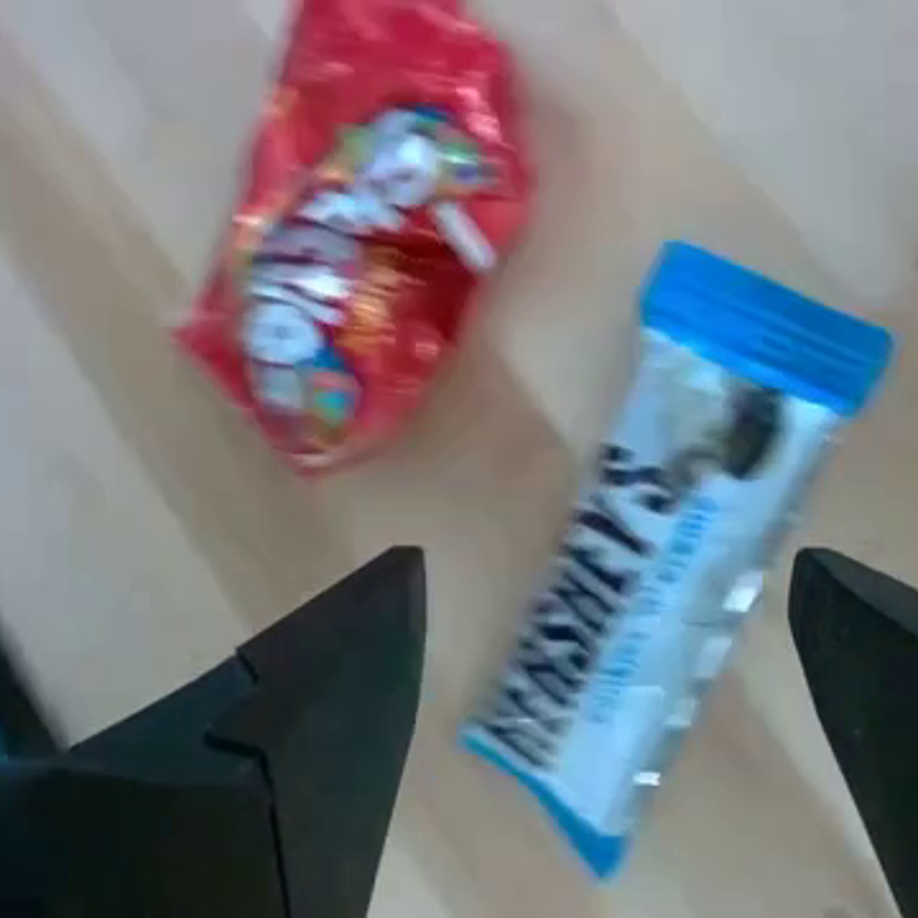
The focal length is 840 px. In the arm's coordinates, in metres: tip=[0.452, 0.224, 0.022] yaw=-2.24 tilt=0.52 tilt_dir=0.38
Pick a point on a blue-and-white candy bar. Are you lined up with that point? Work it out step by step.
Blue-and-white candy bar: pixel (664, 536)
Going straight down, the gripper lands at: (655, 577)
Offset right in the picture ≈ 0.000 m
Offset up in the picture ≈ 0.006 m
Picture right, in the arm's axes = (cos(yaw), sin(yaw)) = (cos(-2.24), sin(-2.24)) = (-0.620, -0.784)
Picture up, in the arm's axes = (-sin(yaw), cos(yaw)) = (0.784, -0.620)
Move = offset right × picture right + offset up × picture up = 0.000 × (-0.620, -0.784) + 0.006 × (0.784, -0.620) = (0.005, -0.004) m
New position = tip + move = (0.452, 0.224) + (0.005, -0.004) = (0.457, 0.220) m
Length of the move = √(0.005² + (-0.004)²) = 0.006 m
Lined up (within 0.02 m)? 0.006 < 0.02, so yes
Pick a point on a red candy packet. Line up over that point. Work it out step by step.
Red candy packet: pixel (355, 266)
Going straight down, the gripper lands at: (655, 577)
Offset right in the picture ≈ -0.045 m
Offset up in the picture ≈ 0.044 m
Picture right, in the arm's axes = (cos(yaw), sin(yaw)) = (cos(-2.24), sin(-2.24)) = (-0.620, -0.784)
Picture up, in the arm's axes = (-sin(yaw), cos(yaw)) = (0.784, -0.620)
Move = offset right × picture right + offset up × picture up = -0.045 × (-0.620, -0.784) + 0.044 × (0.784, -0.620) = (0.062, 0.008) m
New position = tip + move = (0.452, 0.224) + (0.062, 0.008) = (0.514, 0.232) m
Length of the move = √(0.062² + 0.008²) = 0.063 m
Lined up already (within 0.02 m)? 0.063 ≥ 0.02, so no
